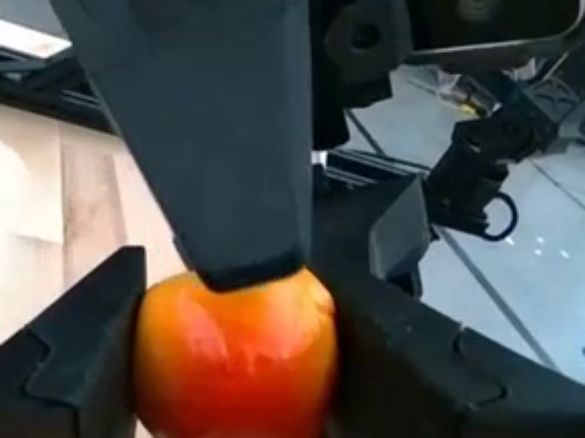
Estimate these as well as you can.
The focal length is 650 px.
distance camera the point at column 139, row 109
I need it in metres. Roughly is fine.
0.08 metres.
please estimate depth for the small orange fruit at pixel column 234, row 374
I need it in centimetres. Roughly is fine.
8 centimetres.
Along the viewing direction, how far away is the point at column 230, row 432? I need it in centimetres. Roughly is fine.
8 centimetres.
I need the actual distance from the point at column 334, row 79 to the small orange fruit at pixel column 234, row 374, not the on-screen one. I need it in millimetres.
102 millimetres.
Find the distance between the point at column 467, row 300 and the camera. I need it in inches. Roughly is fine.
103 inches.
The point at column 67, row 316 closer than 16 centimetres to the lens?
Yes.
